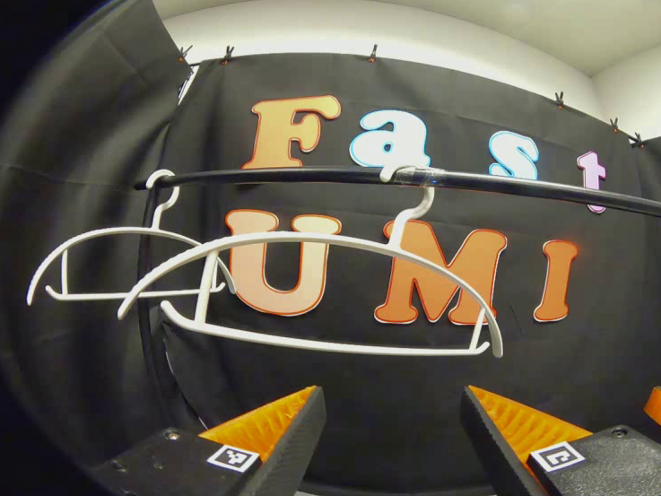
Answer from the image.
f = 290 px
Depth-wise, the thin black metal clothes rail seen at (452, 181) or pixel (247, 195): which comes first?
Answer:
The thin black metal clothes rail seen at (452, 181).
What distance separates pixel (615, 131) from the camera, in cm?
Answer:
About 67.2 centimeters.
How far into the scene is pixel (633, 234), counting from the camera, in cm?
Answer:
About 64.0 centimeters.
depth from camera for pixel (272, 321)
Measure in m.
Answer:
About 0.771 meters.
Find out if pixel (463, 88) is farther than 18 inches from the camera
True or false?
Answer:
True.
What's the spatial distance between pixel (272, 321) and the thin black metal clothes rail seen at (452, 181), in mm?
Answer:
About 676 millimeters.
